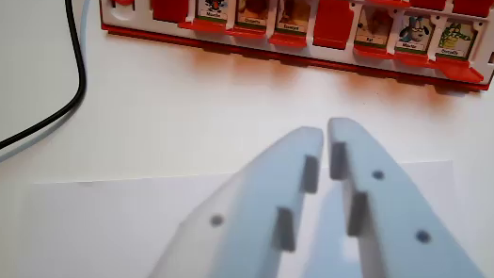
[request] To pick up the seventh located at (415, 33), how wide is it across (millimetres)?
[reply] It measures about 22 millimetres.
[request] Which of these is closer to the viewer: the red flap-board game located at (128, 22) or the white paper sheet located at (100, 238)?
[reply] The closer one is the white paper sheet.
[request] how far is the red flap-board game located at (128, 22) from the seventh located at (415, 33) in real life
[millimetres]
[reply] 225 millimetres or so.
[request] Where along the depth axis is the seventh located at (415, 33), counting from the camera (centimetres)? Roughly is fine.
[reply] 25 centimetres from the camera.
